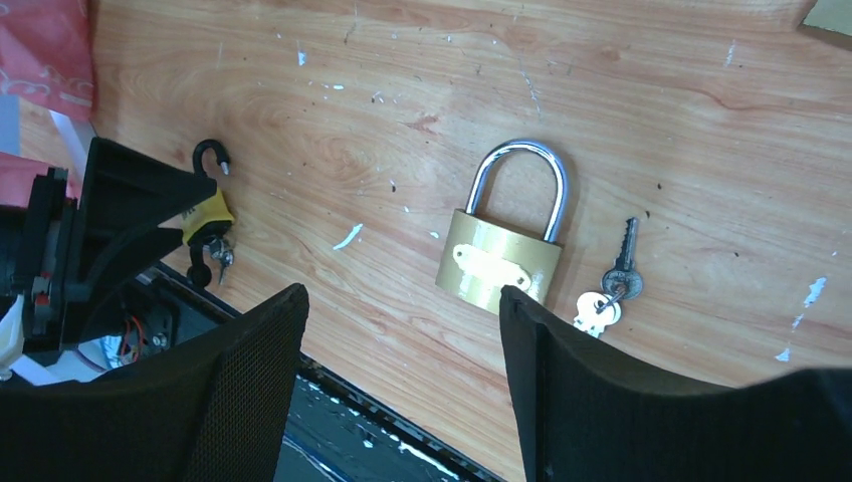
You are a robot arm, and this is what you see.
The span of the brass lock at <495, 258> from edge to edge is two inches.
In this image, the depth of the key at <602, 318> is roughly nine inches.
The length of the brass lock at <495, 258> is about four inches.
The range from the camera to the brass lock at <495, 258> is ten inches.
